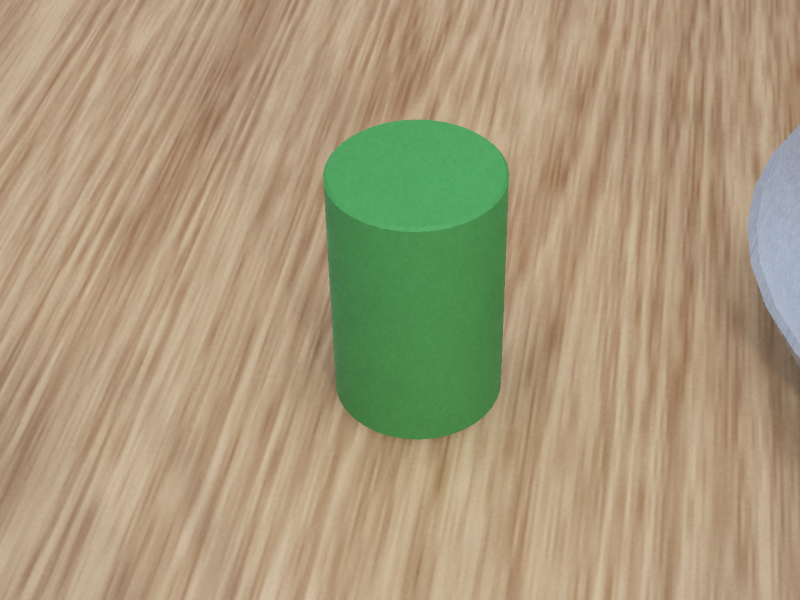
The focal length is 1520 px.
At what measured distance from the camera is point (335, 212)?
0.445 meters

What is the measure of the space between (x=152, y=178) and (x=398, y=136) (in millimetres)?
164

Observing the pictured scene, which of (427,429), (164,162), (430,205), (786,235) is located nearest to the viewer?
(430,205)

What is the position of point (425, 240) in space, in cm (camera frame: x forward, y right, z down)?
(43.5, 0.7, -1.7)

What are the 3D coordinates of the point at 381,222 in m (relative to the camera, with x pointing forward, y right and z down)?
(0.435, -0.005, -0.022)

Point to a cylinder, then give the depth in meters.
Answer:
(417, 275), 0.444 meters

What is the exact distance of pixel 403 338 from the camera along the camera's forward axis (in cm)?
46.1

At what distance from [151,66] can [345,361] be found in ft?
0.762

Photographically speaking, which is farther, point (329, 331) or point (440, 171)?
point (329, 331)

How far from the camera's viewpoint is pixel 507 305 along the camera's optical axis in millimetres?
539

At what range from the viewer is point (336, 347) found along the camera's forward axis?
1.601ft

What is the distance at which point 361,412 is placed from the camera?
1.613 feet

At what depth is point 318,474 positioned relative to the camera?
18.91 inches

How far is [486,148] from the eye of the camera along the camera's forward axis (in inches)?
18.16

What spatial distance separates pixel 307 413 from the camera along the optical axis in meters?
0.501

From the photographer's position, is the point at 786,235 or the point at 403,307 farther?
the point at 786,235

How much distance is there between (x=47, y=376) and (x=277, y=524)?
0.106 metres

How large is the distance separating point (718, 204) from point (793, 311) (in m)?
0.086
